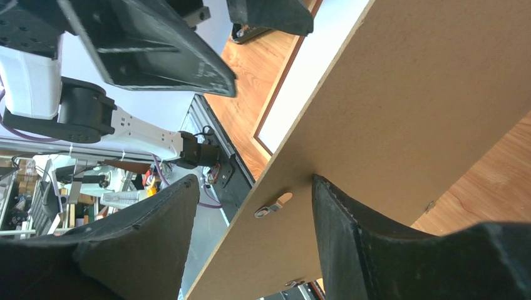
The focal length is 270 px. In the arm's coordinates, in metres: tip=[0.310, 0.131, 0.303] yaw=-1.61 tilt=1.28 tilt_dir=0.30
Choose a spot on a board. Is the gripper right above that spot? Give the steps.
Board: pixel (421, 96)
Where the gripper would land: (433, 199)
Gap right in the image ≈ 0.072 m (measured parallel to the ground, though from here the point appears left of the landing spot)
Gap up in the image ≈ 0.042 m
Image right, in the arm's axes = (cos(yaw), sin(yaw)) = (cos(-1.61), sin(-1.61)) = (-0.039, -0.999)
Image up, in the arm's axes = (-sin(yaw), cos(yaw)) = (0.999, -0.039)
Move = gap right × image right + gap up × image up = 0.072 × (-0.039, -0.999) + 0.042 × (0.999, -0.039) = (0.039, -0.074) m
Target = tip + move = (0.310, 0.131) + (0.039, -0.074) = (0.349, 0.057) m
Length of the move = √(0.039² + (-0.074)²) = 0.084 m
Lined up (within 0.02 m)? 0.084 ≥ 0.02, so no
